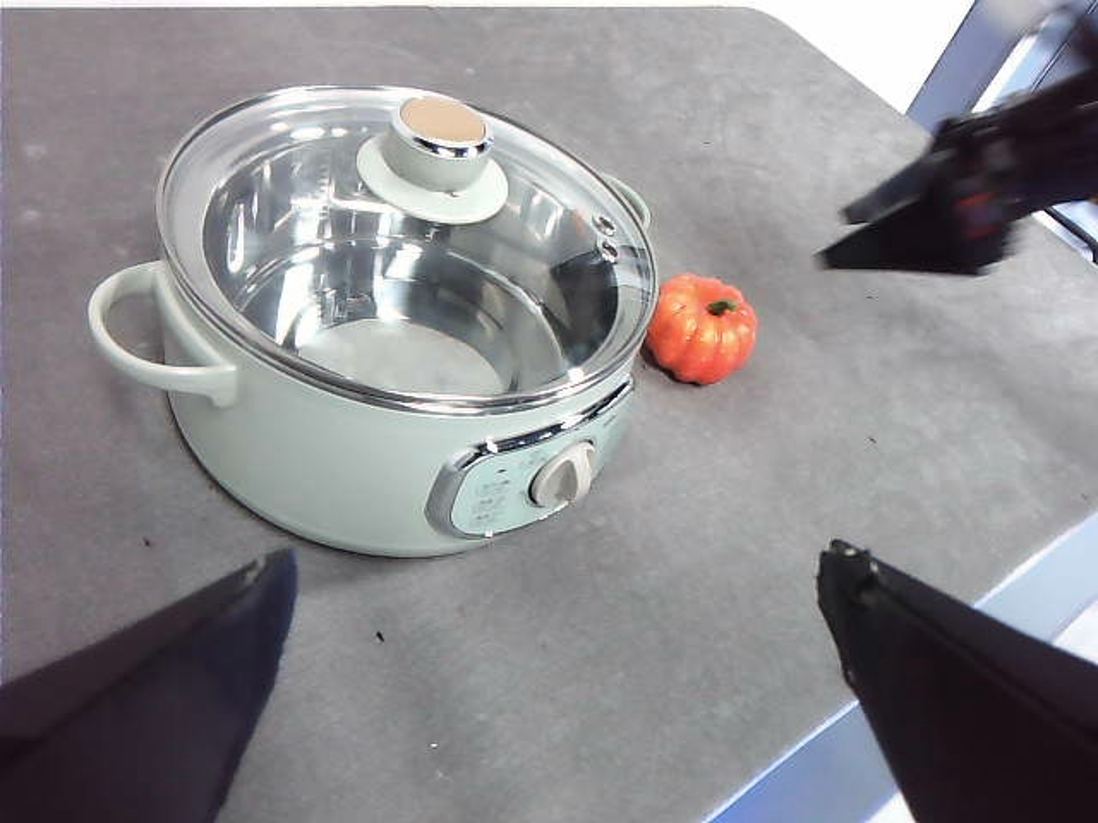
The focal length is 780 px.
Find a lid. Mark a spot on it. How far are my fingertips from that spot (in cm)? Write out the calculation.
Where the fingertips would meet: pixel (560, 569), depth ≈ 13.3 cm
Lid: pixel (398, 247), depth ≈ 48.7 cm
Ahead = object depth - fingertip depth = 48.7 - 13.3 = 35.4 cm
Right of the fingertips ≈ -10.1 cm
Down from the fingertips ≈ -13.0 cm
Straight-line distance = √(ahead² + right² + down²) = √(35.4² + (-10.1)² + (-13.0)²) = 39.0 cm
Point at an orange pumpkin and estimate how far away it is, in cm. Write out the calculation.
Pixel: (704, 324)
Edges: (687, 380), (718, 280)
Size in the image = √((718 - 687)² + (380 - 280)²) = 105 px
Real size ≈ 7.9 cm
Distance = focal length × real size / size in the image = 780 × 7.9 / 105 = 58.7 cm
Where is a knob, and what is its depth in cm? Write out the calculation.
Pixel: (561, 480)
Edges: (536, 503), (592, 458)
Size in the image = √((592 - 536)² + (503 - 458)²) = 72 px
Real size ≈ 3.5 cm
Distance = focal length × real size / size in the image = 780 × 3.5 / 72 = 37.9 cm
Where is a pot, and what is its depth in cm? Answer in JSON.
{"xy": [402, 292], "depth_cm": 51.0}
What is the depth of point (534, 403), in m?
0.338
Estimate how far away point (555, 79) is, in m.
0.831
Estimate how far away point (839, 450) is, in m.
0.570
